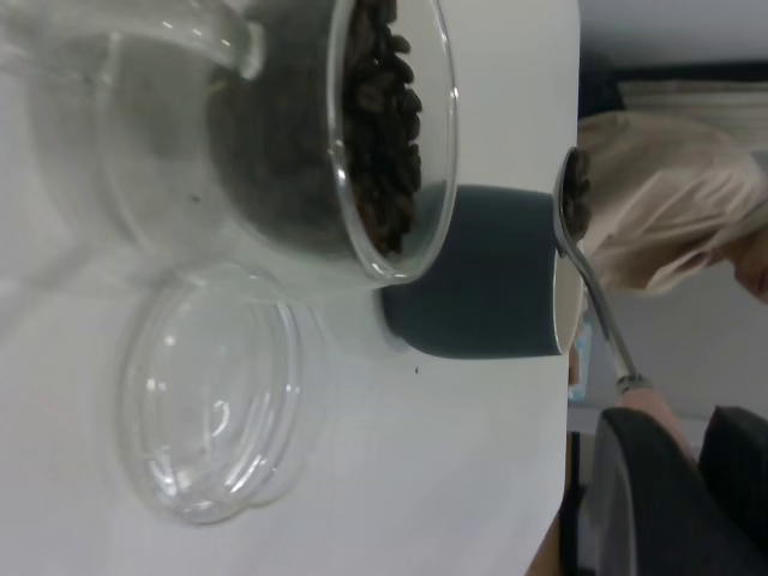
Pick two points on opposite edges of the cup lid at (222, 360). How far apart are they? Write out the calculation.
Physical span ≈ 9.4 cm
Opposite edges: (222, 262), (222, 521)
Span in pixels = 521 - 262 = 259 px
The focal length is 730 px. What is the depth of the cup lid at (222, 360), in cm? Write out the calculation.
Distance = focal length × physical span / span in pixels = 730 × 9.4 / 259 = 26.5 cm
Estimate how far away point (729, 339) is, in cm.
159.5
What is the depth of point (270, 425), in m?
0.286
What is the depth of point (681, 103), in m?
1.351
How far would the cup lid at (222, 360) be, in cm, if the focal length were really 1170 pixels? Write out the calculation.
Distance = focal length × physical span / span in pixels = 1170 × 9.4 / 259 = 42.5 cm
